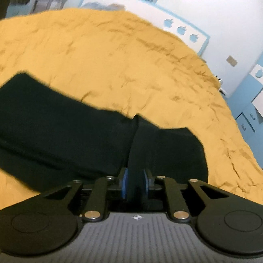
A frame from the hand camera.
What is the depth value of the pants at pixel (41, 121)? Estimated at 205 millimeters.
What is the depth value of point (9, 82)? Estimated at 220 millimeters.
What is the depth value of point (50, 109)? Estimated at 225 millimeters.
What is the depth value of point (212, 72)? Estimated at 1730 millimeters.
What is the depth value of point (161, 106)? Estimated at 403 millimeters.
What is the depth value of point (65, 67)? Estimated at 347 millimeters.
